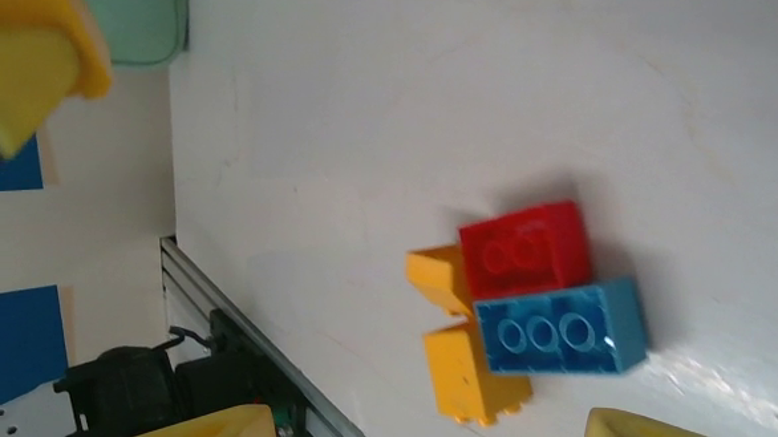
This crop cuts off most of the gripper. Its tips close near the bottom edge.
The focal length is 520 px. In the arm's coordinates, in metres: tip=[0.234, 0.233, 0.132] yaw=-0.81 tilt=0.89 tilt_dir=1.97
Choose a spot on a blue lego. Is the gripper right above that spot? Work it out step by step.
Blue lego: pixel (586, 328)
Where the gripper would land: (709, 302)
Gap right in the picture ≈ -0.034 m
Gap up in the picture ≈ -0.014 m
Picture right, in the arm's axes = (cos(yaw), sin(yaw)) = (cos(-0.81), sin(-0.81)) = (0.689, -0.724)
Picture up, in the arm's axes = (-sin(yaw), cos(yaw)) = (0.724, 0.689)
Move = gap right × picture right + gap up × picture up = -0.034 × (0.689, -0.724) + (-0.014) × (0.724, 0.689) = (-0.034, 0.015) m
Goal = tip + move = (0.234, 0.233) + (-0.034, 0.015) = (0.200, 0.248) m
Distance to move = √((-0.034)² + 0.015²) = 0.037 m
Lined up (within 0.02 m)? 0.037 ≥ 0.02, so no
